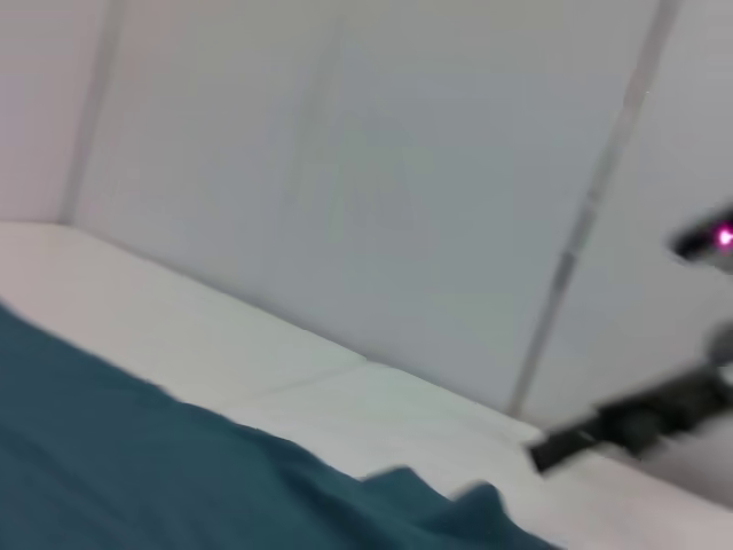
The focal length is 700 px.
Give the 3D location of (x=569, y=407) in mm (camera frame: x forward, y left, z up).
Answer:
(816, -245, -149)

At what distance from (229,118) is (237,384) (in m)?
0.459

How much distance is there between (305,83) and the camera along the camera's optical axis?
37.05 inches

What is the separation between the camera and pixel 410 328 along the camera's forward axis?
894 millimetres

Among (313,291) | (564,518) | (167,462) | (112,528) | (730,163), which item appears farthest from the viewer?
(313,291)

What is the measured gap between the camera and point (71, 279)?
0.866 m

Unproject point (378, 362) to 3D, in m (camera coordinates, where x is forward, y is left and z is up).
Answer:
(0.896, -0.025, -0.107)

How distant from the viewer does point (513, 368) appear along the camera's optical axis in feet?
2.759

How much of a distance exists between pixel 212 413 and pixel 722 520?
0.500 metres

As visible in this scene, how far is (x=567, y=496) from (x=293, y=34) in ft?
2.195

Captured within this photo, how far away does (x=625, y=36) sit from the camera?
769 mm

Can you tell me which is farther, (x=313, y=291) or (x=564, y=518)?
(x=313, y=291)

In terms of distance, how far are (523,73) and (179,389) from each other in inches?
20.59

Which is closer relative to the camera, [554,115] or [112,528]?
[112,528]

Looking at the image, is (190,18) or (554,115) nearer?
(554,115)

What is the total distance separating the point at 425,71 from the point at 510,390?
405 millimetres

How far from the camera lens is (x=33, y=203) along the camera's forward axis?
3.535ft

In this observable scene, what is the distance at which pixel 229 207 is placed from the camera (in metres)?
1.004

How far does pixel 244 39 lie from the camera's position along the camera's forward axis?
38.50 inches

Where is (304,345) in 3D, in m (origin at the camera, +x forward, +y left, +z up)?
(0.879, 0.069, -0.083)

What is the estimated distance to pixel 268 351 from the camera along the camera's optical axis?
81.2 centimetres

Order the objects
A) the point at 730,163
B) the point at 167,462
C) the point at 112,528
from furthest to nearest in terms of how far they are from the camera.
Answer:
the point at 730,163
the point at 167,462
the point at 112,528

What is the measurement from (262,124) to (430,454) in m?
0.537
